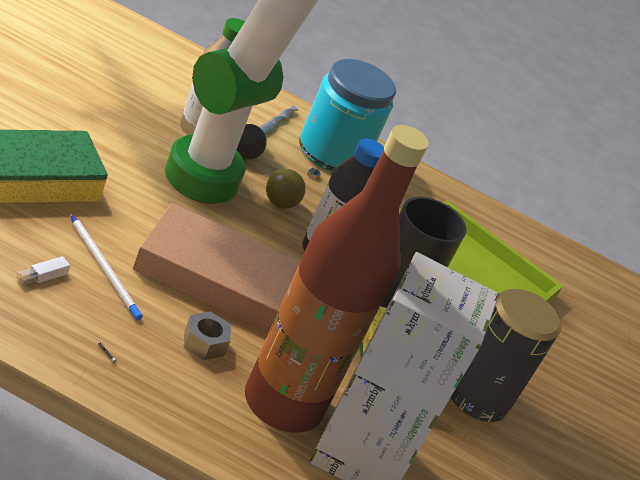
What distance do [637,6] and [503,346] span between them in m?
3.850

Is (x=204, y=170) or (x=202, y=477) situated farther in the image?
(x=204, y=170)

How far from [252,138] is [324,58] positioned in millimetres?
2236

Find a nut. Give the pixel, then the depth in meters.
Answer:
(210, 329), 1.135 meters

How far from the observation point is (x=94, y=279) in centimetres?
114.4

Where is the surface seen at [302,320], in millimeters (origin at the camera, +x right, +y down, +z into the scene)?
(-14, 66, 1011)

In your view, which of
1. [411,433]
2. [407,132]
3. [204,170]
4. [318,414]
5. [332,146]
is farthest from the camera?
[332,146]

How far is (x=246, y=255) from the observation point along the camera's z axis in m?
1.200

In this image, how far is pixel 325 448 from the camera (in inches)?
41.21

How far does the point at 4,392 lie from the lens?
2210mm

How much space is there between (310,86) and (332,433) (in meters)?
2.435

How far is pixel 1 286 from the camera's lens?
3.597ft

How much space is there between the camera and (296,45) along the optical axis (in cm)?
354.7

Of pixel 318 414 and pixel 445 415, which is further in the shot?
pixel 445 415

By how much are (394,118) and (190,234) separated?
2.276 meters

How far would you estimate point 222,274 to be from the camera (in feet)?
3.827

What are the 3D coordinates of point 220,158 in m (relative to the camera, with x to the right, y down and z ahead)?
(-0.103, -0.084, 1.272)

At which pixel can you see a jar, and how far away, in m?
(346, 112), 1.362 m

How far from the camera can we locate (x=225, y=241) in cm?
120.6
